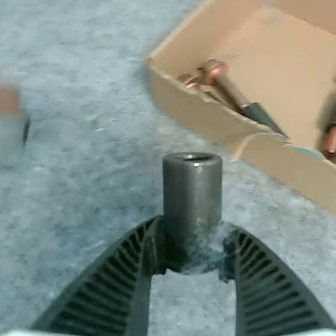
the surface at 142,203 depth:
235 millimeters
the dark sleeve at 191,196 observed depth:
105 millimeters
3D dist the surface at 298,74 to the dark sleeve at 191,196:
214 millimeters
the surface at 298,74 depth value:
277 millimeters
